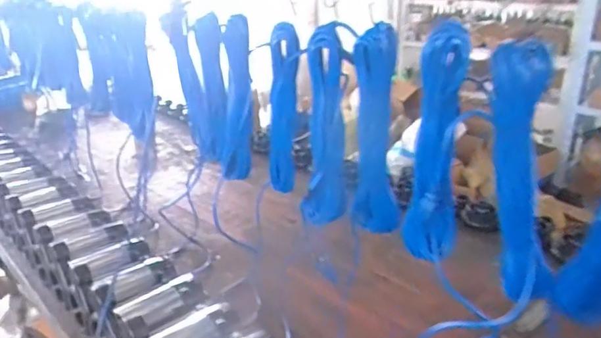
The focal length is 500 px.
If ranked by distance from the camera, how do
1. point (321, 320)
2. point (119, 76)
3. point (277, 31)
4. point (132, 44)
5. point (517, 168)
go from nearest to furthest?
point (517, 168) → point (277, 31) → point (321, 320) → point (132, 44) → point (119, 76)

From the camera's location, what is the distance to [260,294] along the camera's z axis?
1.180 metres

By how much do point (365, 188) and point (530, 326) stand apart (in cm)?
48.6

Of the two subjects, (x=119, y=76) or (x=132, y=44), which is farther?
(x=119, y=76)

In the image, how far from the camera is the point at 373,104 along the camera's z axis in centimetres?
75.9

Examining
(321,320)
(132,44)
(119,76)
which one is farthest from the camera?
(119,76)

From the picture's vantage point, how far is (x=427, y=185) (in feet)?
2.327

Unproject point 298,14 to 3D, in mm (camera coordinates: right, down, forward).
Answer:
(-3, -280, 900)

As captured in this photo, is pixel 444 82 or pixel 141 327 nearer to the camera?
pixel 444 82

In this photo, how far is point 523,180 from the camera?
63.1 cm

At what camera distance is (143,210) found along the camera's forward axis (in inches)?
61.98

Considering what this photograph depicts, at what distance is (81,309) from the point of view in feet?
3.404

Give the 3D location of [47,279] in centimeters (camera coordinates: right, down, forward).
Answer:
(-61.7, 27.0, 120.6)

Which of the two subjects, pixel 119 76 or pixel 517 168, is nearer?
pixel 517 168

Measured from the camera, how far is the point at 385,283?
1.170 metres

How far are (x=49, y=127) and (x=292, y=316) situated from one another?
1.737m

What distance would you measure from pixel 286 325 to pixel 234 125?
17.59 inches

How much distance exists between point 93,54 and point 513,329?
4.364 feet

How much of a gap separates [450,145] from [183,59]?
70.9cm

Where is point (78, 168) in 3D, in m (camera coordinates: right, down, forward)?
(-0.858, -0.004, 1.915)

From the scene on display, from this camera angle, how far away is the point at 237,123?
3.426 ft

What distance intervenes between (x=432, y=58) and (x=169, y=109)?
6.870 ft

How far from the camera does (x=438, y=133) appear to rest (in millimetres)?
676
